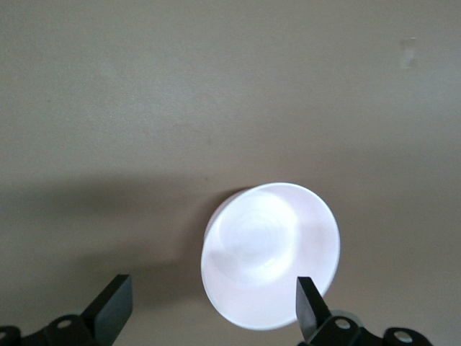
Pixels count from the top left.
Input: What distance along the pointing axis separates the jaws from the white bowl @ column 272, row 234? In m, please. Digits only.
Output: 0.102
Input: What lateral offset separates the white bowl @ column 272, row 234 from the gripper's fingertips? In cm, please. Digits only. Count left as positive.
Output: -4.8
